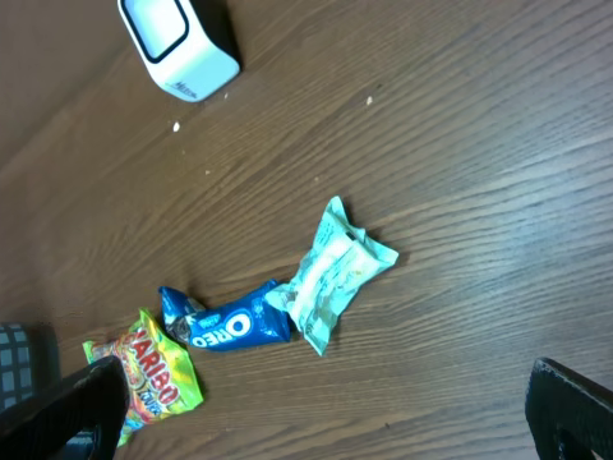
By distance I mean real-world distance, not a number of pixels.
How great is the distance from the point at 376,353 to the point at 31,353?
57.2 centimetres

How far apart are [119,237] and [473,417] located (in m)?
0.503

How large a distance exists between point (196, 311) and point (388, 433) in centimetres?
23.6

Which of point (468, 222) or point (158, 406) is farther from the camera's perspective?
point (158, 406)

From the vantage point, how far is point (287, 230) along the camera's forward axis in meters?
0.422

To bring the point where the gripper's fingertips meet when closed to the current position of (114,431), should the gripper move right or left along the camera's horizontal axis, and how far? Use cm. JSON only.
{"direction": "left", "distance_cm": 4.6}

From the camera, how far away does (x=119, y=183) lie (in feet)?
1.969

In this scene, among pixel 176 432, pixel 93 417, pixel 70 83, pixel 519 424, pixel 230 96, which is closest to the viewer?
pixel 93 417

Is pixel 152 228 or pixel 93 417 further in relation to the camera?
pixel 152 228

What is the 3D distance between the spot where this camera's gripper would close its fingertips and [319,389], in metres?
0.323

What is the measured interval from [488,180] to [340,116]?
0.151m

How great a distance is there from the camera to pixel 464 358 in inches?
12.53

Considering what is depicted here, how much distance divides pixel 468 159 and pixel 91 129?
1.885 ft

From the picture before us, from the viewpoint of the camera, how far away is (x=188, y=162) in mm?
514

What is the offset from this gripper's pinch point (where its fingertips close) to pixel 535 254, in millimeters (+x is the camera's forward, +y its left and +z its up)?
(196, -162, 16)

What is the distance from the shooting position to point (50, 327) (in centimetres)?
70.7

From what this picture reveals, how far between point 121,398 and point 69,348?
679 millimetres

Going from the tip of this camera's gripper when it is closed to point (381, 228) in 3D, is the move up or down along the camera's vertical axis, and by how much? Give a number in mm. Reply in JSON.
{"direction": "up", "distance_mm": 36}

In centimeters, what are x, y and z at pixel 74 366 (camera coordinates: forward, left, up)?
(65.9, 36.1, -21.2)

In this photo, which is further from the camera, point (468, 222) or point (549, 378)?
point (468, 222)

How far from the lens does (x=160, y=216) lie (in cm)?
54.3

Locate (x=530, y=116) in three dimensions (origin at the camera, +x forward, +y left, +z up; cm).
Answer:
(29.5, -16.5, 8.3)

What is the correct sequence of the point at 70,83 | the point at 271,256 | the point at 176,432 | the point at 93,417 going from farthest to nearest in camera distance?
1. the point at 70,83
2. the point at 176,432
3. the point at 271,256
4. the point at 93,417

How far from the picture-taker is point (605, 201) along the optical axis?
0.877 feet

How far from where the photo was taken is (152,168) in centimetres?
55.7

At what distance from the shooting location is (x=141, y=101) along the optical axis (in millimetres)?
577

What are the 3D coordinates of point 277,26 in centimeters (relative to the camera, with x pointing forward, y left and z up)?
(43.8, 3.0, 21.6)
